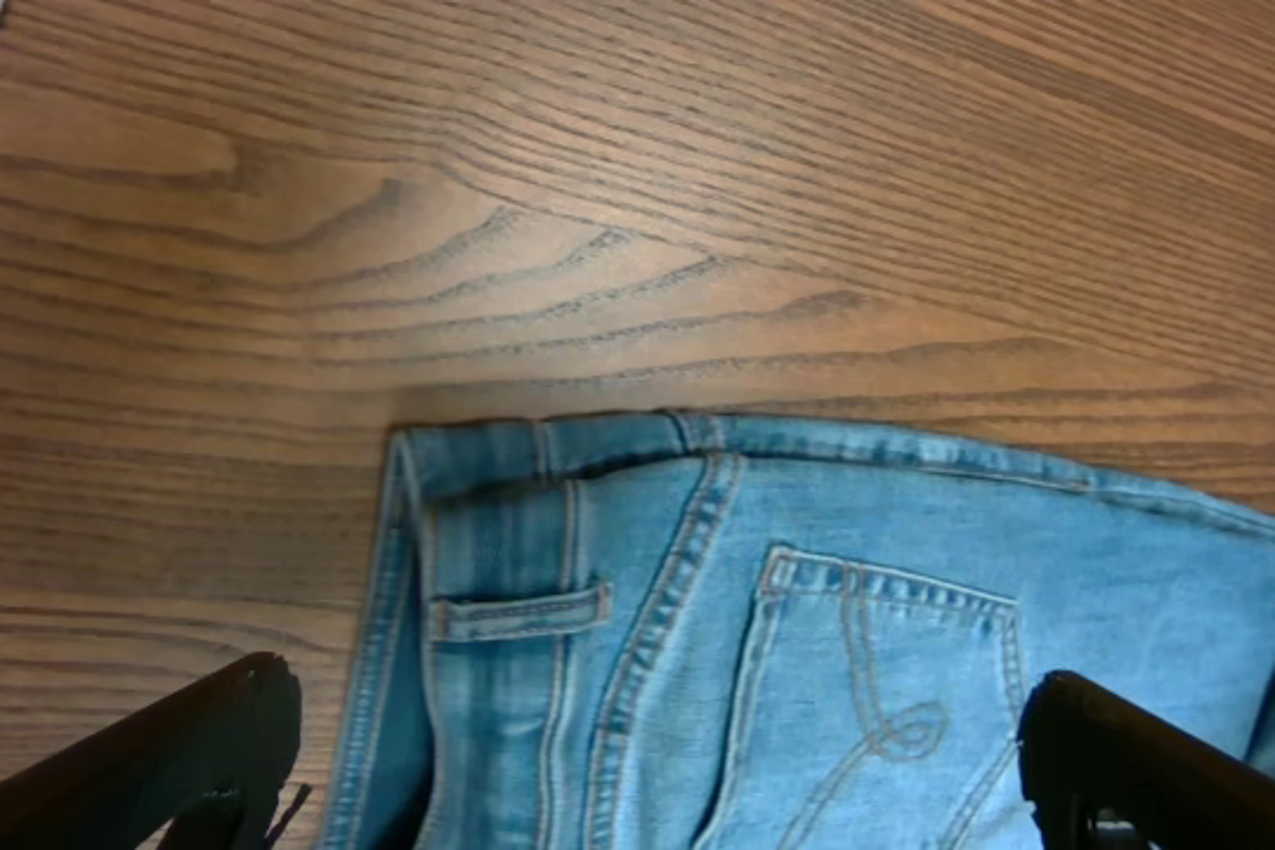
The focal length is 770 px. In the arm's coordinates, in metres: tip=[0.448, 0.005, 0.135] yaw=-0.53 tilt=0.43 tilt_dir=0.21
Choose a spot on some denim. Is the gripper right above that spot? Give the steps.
Denim: at (723, 617)
Where the gripper would land: (510, 462)
Gap right in the picture ≈ 0.063 m
Gap up in the picture ≈ -0.051 m
Picture right, in the arm's axes = (cos(yaw), sin(yaw)) = (cos(-0.53), sin(-0.53)) = (0.863, -0.506)
Picture up, in the arm's axes = (-sin(yaw), cos(yaw)) = (0.506, 0.863)
Move = gap right × picture right + gap up × picture up = 0.063 × (0.863, -0.506) + (-0.051) × (0.506, 0.863) = (0.029, -0.076) m
New position = tip + move = (0.448, 0.005) + (0.029, -0.076) = (0.477, -0.071) m
Distance to move = √(0.029² + (-0.076)²) = 0.081 m
Lined up (within 0.02 m)? 0.081 ≥ 0.02, so no
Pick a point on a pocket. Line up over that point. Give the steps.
Pocket: at (877, 697)
Where the gripper would land: (510, 462)
Gap right in the picture ≈ 0.124 m
Gap up in the picture ≈ -0.089 m
Picture right, in the arm's axes = (cos(yaw), sin(yaw)) = (cos(-0.53), sin(-0.53)) = (0.863, -0.506)
Picture up, in the arm's axes = (-sin(yaw), cos(yaw)) = (0.506, 0.863)
Move = gap right × picture right + gap up × picture up = 0.124 × (0.863, -0.506) + (-0.089) × (0.506, 0.863) = (0.062, -0.140) m
New position = tip + move = (0.448, 0.005) + (0.062, -0.140) = (0.510, -0.135) m
Distance to move = √(0.062² + (-0.140)²) = 0.153 m
Lined up already (within 0.02 m)? 0.153 ≥ 0.02, so no
